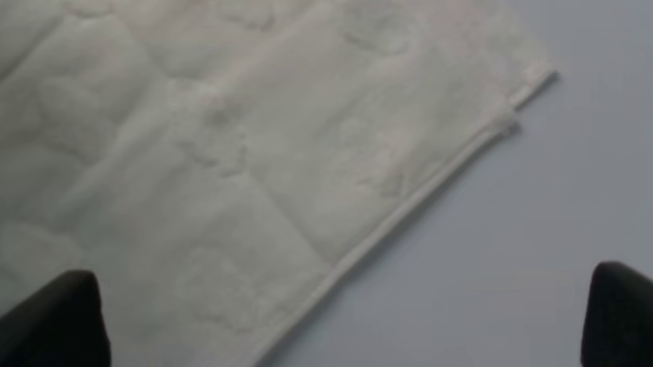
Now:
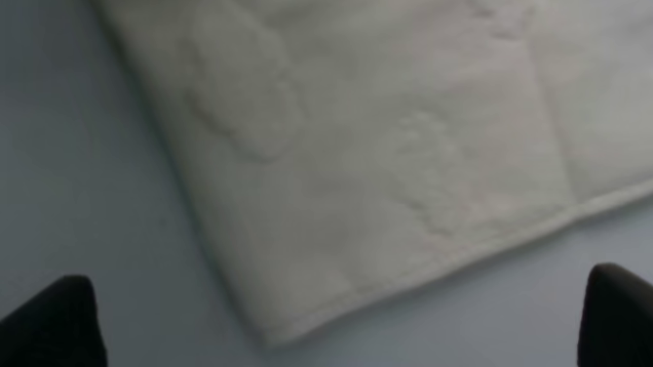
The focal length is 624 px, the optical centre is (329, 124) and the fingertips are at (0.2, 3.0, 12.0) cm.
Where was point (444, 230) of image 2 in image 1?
[245, 327]
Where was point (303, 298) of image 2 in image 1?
out of view
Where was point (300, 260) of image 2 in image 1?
out of view
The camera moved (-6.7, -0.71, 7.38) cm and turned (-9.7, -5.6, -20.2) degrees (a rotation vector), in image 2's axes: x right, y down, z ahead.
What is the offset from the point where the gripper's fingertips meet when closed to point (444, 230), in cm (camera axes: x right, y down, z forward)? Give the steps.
Same point in image 1: (245, 327)
Lens distortion: small
Without the rotation = (245, 327) rotated by (9.7, 5.6, 20.2) degrees = (263, 187)
Shift in x = 263 - 444 = -181 px
Pixels from centre = 263 - 329 = -66 px
Depth = (focal length * move right - pixels from centre * move ahead) / shift = (624 * (-6.7) - (-66) * 7.38) / (-181) = (-4180.8 - (-487.08)) / (-181) = -3693.72 / (-181) = 20.4 cm
Right of the camera = (x - centre x) * depth / focal length = (444 - 329) * 20.4 / 624 = 3.8 cm
Down from the camera = (y - centre y) * depth / focal length = (230 - 124) * 20.4 / 624 = 3.5 cm
Offset = (right, down, depth) - fingertips = (3.8, 3.5, 20.4) - (0.2, 3.0, 12.0) = (3.6, 0.5, 8.4) cm
Would closing now pinch that exact spot? no
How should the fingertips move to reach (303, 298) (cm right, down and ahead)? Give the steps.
Same point in image 1: out of view, so can't triangulate
Estimated depth: about 20.0 cm
Right of the camera = (x - centre x) * depth / focal length = (303 - 329) * 20.0 / 624 = -0.8 cm
Down from the camera = (y - centre y) * depth / focal length = (298 - 124) * 20.0 / 624 = 5.6 cm
Offset = (right, down, depth) - fingertips = (-0.8, 5.6, 20.0) - (0.2, 3.0, 12.0) = (-1.0, 2.6, 8.0) cm
Would closing now pinch that exact spot? no
